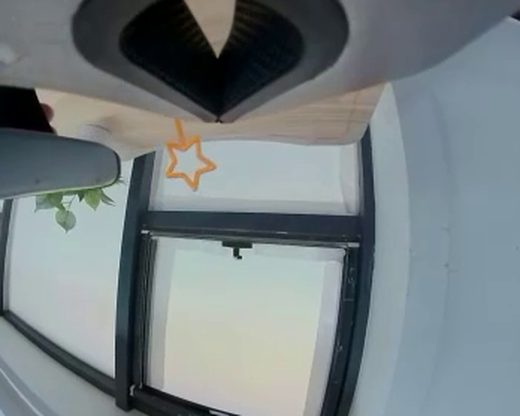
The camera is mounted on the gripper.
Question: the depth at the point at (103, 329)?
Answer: 31.4 inches

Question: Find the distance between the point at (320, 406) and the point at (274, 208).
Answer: 27.5 inches

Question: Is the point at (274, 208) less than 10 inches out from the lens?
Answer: No

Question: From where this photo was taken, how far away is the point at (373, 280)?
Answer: 23.9 inches

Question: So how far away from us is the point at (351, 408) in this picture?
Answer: 20.2 inches

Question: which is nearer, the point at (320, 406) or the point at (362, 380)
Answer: The point at (362, 380)

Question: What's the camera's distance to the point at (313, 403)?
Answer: 23.6 inches

